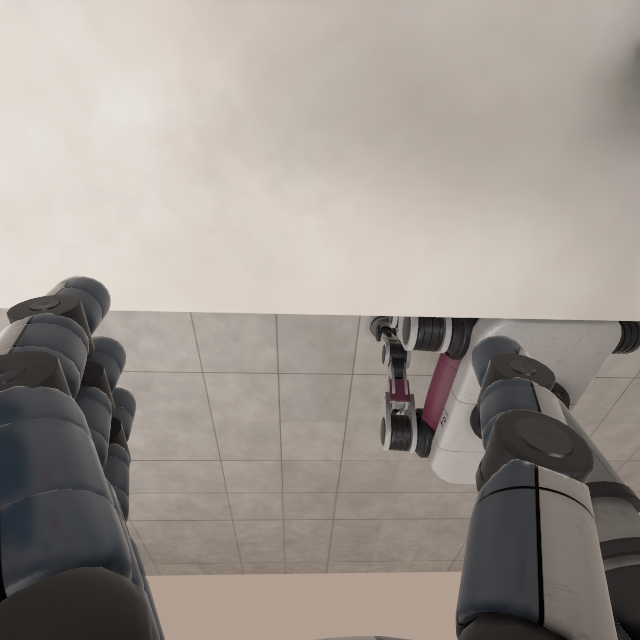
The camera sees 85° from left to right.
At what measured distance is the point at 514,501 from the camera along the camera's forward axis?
7.0 cm

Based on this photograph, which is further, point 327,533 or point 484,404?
point 327,533

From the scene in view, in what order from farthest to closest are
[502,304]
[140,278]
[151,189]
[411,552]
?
[411,552] → [502,304] → [140,278] → [151,189]

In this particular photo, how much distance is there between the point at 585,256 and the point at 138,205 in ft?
1.237

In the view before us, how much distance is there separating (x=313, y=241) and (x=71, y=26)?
19.9 cm

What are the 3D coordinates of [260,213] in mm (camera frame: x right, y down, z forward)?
(-47, -85, 278)

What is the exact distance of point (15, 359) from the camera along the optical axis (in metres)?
0.070

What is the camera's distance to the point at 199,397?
1478 millimetres

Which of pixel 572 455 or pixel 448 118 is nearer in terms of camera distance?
pixel 572 455

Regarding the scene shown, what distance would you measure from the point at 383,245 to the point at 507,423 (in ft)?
0.738

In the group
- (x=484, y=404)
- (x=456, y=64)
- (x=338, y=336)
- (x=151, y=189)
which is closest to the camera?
(x=484, y=404)

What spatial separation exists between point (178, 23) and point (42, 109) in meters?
0.110

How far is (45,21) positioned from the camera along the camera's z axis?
0.209 m

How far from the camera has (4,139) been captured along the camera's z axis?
24.3 cm

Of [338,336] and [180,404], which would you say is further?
[180,404]

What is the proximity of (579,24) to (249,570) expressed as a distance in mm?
3092

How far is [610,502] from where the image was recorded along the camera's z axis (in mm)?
508

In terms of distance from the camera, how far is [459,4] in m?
0.209

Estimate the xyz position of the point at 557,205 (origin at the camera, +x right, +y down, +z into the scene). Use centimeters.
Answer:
(19.0, -9.2, 28.0)

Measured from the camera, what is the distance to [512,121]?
0.245 metres

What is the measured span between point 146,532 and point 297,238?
8.292ft

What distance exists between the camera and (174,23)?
21.1 cm

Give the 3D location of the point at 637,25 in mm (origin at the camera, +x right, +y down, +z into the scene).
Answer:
(197, -183, 217)
